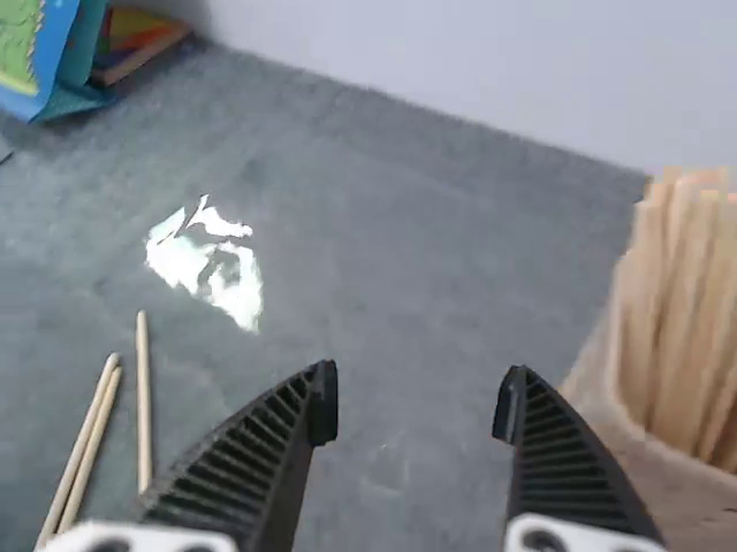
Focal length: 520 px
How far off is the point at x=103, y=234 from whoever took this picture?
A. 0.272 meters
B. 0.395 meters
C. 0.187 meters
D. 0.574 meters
B
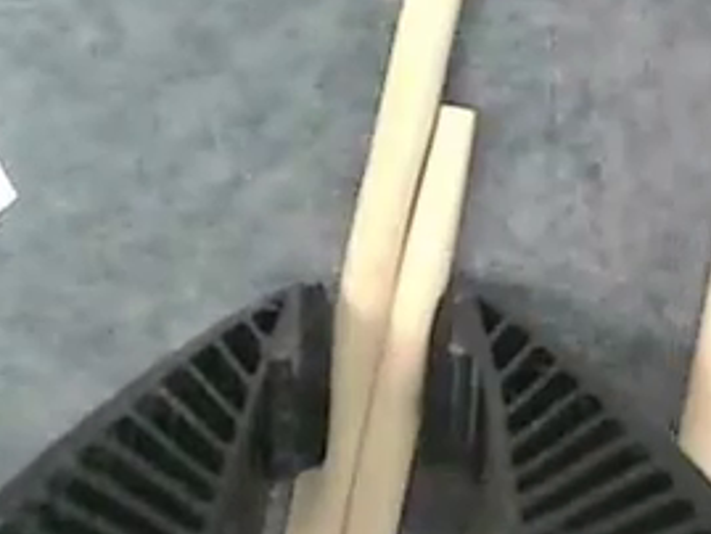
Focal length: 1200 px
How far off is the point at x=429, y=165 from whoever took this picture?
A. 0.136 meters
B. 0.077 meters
A
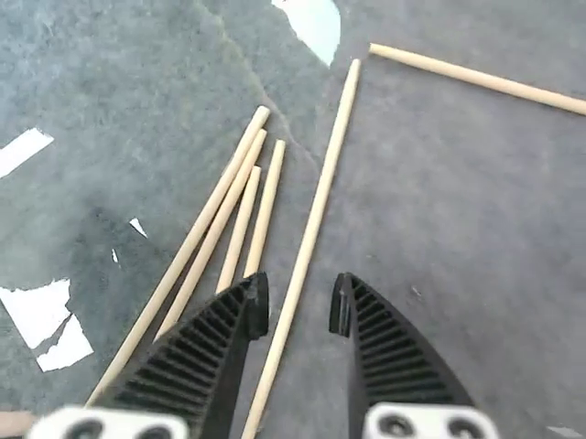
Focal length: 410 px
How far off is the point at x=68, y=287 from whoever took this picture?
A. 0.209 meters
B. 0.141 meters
A
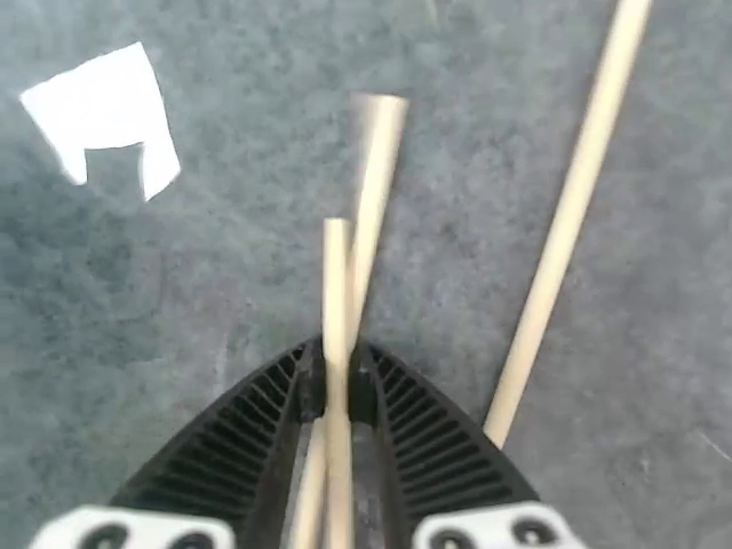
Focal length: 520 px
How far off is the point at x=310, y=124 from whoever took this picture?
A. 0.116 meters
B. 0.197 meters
A
